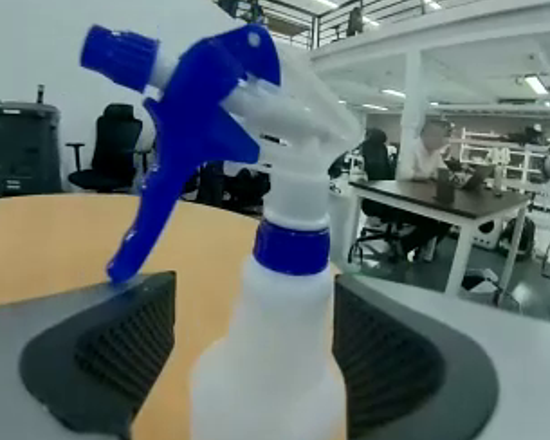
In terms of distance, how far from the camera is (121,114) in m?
1.498

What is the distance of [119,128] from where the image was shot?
1.518 metres

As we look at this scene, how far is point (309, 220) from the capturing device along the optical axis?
0.092 m

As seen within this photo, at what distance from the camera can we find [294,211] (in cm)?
9.1

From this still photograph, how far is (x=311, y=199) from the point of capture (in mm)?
91

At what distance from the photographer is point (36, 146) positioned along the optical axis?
3.536ft
